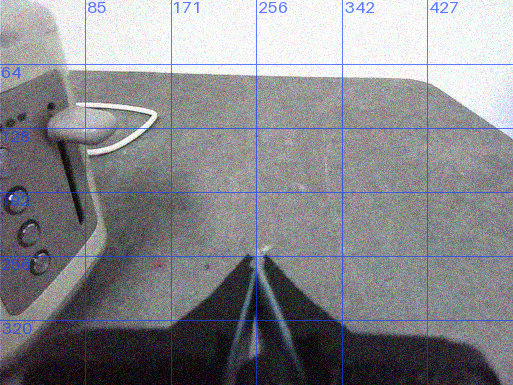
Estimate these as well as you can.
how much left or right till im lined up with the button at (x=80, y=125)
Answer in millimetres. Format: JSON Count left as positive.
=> {"left_mm": 95}
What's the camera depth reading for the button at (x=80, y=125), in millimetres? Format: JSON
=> {"answer_mm": 189}
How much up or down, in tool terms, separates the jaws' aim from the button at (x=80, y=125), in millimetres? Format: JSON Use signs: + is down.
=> {"down_mm": -36}
